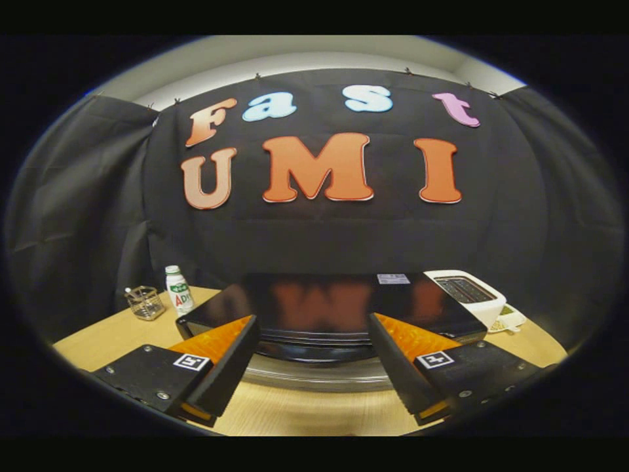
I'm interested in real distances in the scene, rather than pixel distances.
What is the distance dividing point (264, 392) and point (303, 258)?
60.1 centimetres

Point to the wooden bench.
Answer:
(107,338)

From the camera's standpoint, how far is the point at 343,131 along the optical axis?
0.68 m

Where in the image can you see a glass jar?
(145, 303)

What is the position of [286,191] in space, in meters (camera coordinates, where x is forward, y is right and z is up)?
(0.766, -0.102, 0.189)

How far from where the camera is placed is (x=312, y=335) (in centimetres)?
19.1

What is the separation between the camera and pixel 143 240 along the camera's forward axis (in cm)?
82.5

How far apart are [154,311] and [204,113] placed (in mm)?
963

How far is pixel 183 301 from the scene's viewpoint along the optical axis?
1.438 feet

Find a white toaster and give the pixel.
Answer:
(470, 295)

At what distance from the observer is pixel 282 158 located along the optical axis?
0.74 meters

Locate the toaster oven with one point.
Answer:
(335, 308)

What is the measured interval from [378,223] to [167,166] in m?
1.01

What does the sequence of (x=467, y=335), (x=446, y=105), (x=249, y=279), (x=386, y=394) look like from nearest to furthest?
1. (x=467, y=335)
2. (x=386, y=394)
3. (x=249, y=279)
4. (x=446, y=105)

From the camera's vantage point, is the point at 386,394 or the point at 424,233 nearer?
the point at 386,394

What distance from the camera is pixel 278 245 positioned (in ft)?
2.66

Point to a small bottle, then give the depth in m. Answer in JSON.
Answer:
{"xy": [179, 290], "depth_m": 0.429}

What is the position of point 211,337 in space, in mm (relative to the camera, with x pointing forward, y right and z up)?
(108, -64, -72)

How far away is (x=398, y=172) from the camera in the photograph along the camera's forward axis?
2.225 feet

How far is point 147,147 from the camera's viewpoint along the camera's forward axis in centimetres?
80.5

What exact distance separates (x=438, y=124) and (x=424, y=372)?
35.38 inches

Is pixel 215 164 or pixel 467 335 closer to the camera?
pixel 467 335
